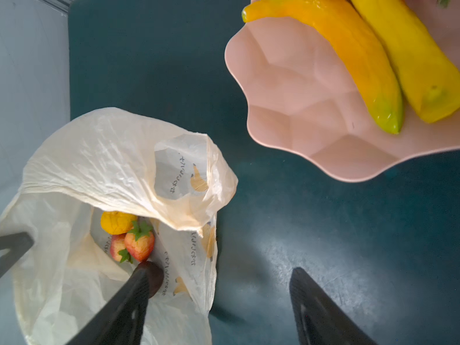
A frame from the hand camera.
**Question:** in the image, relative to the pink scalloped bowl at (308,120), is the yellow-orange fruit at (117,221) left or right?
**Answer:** left

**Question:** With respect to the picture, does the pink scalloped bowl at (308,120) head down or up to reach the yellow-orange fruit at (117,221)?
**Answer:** down

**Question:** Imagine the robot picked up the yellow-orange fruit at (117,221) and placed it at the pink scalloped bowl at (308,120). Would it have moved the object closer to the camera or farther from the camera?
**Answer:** closer

